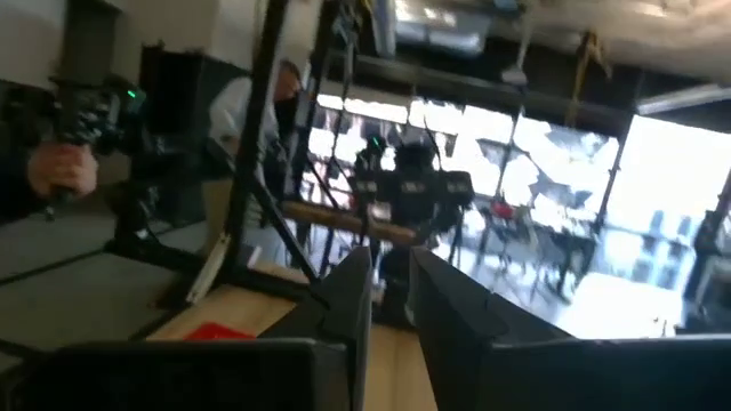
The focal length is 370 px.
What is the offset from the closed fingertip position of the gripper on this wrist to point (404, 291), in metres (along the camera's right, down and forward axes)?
(0.075, 0.157, 0.643)

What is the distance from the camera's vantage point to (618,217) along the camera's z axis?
4.00 metres

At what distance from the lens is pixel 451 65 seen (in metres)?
4.12

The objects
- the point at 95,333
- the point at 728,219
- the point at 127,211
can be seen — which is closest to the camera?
the point at 127,211

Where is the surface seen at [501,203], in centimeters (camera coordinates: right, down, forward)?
(157.1, -0.8, 419.7)

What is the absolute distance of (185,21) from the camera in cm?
324.0

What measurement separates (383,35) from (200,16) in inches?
65.97

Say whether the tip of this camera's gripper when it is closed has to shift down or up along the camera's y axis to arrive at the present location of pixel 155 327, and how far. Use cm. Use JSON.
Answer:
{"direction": "down", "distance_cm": 17.2}

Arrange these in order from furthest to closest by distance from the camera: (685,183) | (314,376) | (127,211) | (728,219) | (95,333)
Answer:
1. (685,183)
2. (728,219)
3. (95,333)
4. (127,211)
5. (314,376)

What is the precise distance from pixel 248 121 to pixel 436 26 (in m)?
3.51

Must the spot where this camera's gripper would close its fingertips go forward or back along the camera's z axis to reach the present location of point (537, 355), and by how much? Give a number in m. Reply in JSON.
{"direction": "back", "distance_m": 0.061}

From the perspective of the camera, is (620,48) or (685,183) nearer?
(620,48)

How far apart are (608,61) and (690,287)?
7.904 feet

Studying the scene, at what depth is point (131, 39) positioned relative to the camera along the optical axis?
3336 millimetres

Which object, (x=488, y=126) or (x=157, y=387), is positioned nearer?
(x=157, y=387)

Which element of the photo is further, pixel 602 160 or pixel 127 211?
pixel 602 160

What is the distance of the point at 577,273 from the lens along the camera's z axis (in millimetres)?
4132

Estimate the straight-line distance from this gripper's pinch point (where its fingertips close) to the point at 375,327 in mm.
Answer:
671

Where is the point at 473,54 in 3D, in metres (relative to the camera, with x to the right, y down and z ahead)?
(1.215, -1.647, 4.068)

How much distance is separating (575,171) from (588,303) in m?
1.39

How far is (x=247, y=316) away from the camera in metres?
0.67

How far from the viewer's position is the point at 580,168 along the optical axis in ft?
13.27

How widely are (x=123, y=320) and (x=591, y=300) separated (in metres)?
4.04

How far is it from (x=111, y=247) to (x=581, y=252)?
4.47 m

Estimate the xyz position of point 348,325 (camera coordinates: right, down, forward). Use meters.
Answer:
(-0.002, 0.021, 0.063)

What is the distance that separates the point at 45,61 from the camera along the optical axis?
317.2 cm

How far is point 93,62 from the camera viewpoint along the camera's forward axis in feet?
11.09
